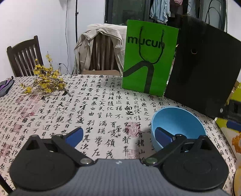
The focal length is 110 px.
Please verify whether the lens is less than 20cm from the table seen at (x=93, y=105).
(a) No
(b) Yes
a
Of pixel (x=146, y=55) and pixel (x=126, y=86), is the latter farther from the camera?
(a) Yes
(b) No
a
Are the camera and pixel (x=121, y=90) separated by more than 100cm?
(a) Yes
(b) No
b
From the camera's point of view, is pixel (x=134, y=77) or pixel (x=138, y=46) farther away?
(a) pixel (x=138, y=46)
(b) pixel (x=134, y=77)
b
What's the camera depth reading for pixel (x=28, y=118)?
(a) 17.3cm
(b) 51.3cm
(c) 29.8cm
c
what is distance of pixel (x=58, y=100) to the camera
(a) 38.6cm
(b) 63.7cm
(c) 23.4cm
a
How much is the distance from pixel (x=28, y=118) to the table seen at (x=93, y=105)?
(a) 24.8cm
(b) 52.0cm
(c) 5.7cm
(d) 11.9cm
a
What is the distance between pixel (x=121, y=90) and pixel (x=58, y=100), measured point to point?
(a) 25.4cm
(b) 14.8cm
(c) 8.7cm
a
